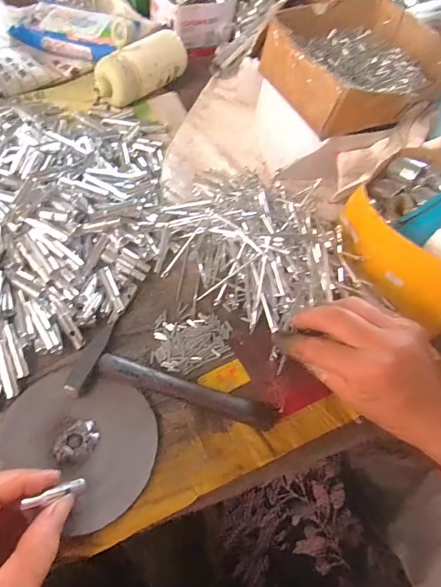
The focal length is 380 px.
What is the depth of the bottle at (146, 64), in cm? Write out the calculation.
Endpoints: (95, 92), (185, 48)
Physical size ≈ 14.8 cm
Size in pixels = √((185 - 95)² + (92 - 48)²) = 100 px
Depth = focal length × physical size / size in pixels = 380 × 14.8 / 100 = 56.2 cm
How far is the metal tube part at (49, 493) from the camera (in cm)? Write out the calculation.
Endpoints: (19, 508), (85, 482)
Physical size ≈ 4.9 cm
Size in pixels = √((85 - 19)² + (508 - 482)²) = 71 px
Depth = focal length × physical size / size in pixels = 380 × 4.9 / 71 = 26.2 cm
